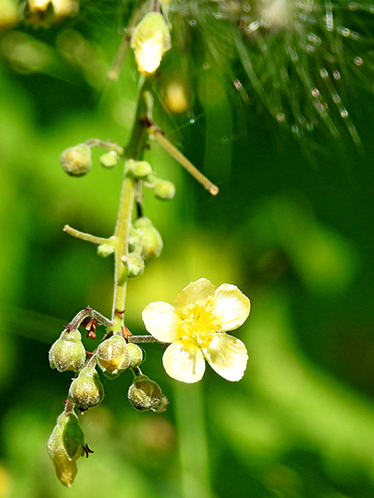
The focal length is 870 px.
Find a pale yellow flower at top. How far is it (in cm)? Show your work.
Location: (201, 331)
Edges: (179, 293), (229, 380)
Size in the image = sqrt((229 - 179)^2 + (380 - 293)^2) = 100 px
Real size ≈ 1.5 cm
Depth = focal length * real size / size in the image = 870 * 1.5 / 100 = 13.1 cm
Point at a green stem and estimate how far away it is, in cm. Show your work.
Location: (128, 209)
Edges: (114, 321), (142, 81)
Size in the image = sqrt((142 - 114)^2 + (321 - 81)^2) = 242 px
Real size ≈ 3.6 cm
Depth = focal length * real size / size in the image = 870 * 3.6 / 242 = 12.9 cm
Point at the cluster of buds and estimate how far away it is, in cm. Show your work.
Location: (93, 387)
Edges: (58, 478), (116, 331)
Size in the image = sqrt((116 - 58)^2 + (478 - 331)^2) = 158 px
Real size ≈ 2.1 cm
Depth = focal length * real size / size in the image = 870 * 2.1 / 158 = 11.6 cm
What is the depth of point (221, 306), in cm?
13.4
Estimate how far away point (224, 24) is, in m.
0.162
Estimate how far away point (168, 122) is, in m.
0.165
